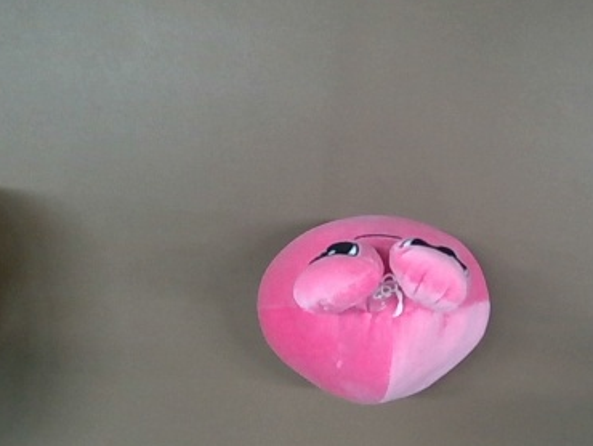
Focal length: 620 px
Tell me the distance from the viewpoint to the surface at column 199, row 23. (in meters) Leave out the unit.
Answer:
0.556
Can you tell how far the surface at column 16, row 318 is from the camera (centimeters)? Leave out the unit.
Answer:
60.2
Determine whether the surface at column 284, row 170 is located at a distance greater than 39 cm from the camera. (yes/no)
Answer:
Yes
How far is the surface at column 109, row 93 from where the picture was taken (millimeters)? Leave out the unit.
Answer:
572
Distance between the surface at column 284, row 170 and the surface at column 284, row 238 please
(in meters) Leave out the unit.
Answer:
0.060
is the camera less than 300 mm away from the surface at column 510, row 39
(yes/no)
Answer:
No
